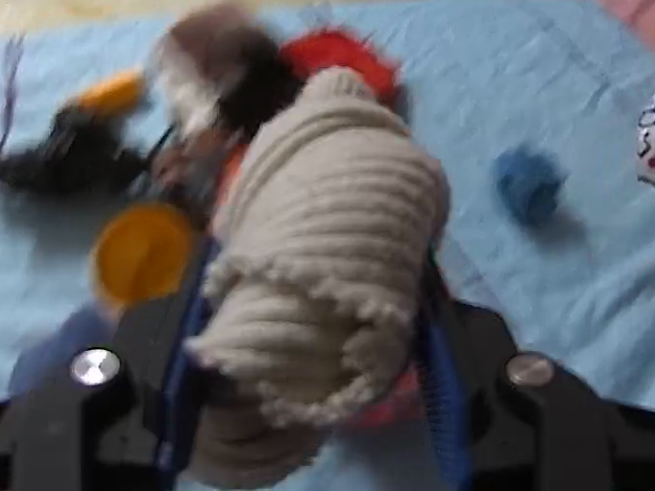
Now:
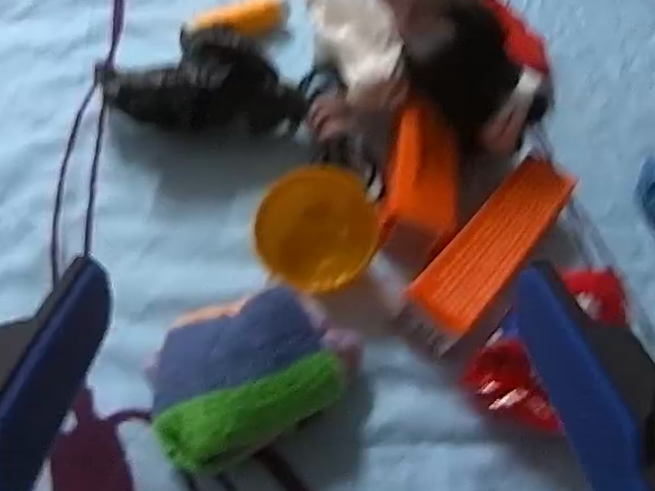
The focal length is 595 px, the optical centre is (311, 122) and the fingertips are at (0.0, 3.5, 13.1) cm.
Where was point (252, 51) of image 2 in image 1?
[105, 122]
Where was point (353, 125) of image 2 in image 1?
[191, 170]
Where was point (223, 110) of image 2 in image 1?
[82, 175]
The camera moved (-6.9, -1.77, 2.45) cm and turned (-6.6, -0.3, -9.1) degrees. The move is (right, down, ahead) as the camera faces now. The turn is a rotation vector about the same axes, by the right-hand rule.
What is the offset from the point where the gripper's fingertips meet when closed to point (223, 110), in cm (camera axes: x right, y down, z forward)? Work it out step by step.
Same point in image 1: (82, 175)
Lens distortion: too large to triangulate
Depth ≈ 22.3 cm
Right of the camera = (x - centre x) * depth / focal length = (223 - 311) * 22.3 / 595 = -3.3 cm
Down from the camera = (y - centre y) * depth / focal length = (110 - 122) * 22.3 / 595 = -0.4 cm
Offset = (right, down, depth) - fingertips = (-3.3, -0.4, 22.3) - (0.0, 3.5, 13.1) = (-3.3, -3.9, 9.2) cm
Between the fingers? no
